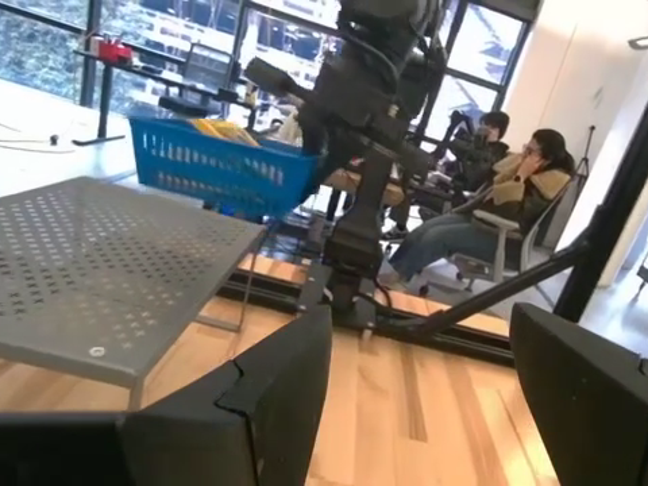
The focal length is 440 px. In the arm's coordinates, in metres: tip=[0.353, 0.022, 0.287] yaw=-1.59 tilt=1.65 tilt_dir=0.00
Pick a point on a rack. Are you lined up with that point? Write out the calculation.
Rack: pixel (76, 272)
Where the gripper would land, going straight down: below the picture
Gap right in the picture ≈ -0.231 m
Gap up in the picture ≈ 0.226 m
Picture right, in the arm's axes = (cos(yaw), sin(yaw)) = (cos(-1.59), sin(-1.59)) = (-0.019, -1.000)
Picture up, in the arm's axes = (-sin(yaw), cos(yaw)) = (1.000, -0.019)
Move = gap right * picture right + gap up * picture up = -0.231 * (-0.019, -1.000) + 0.226 * (1.000, -0.019) = (0.230, 0.227) m
Goal = tip + move = (0.353, 0.022) + (0.230, 0.227) = (0.583, 0.249) m
Length of the move = sqrt(0.230^2 + 0.227^2) = 0.323 m
Lined up (within 0.02 m)? 0.323 >= 0.02, so no
